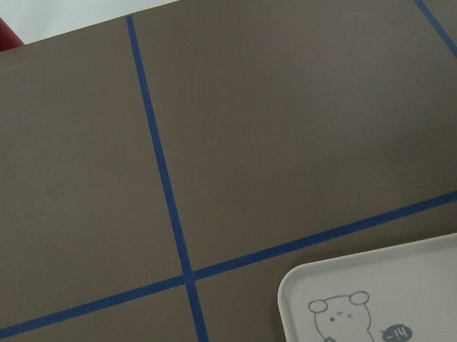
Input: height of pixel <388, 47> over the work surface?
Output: 0.000 m
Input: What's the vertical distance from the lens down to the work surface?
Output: 0.362 m
